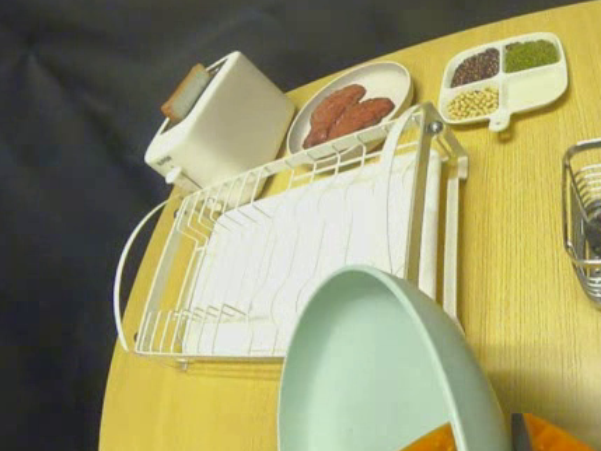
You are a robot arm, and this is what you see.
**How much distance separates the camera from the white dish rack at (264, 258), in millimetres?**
557 mm

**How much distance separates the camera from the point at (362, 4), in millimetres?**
718 mm

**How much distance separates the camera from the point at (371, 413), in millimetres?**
212 mm

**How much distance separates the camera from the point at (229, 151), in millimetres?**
626 mm

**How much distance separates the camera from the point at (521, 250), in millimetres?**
353 mm

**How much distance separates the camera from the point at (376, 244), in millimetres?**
447 mm

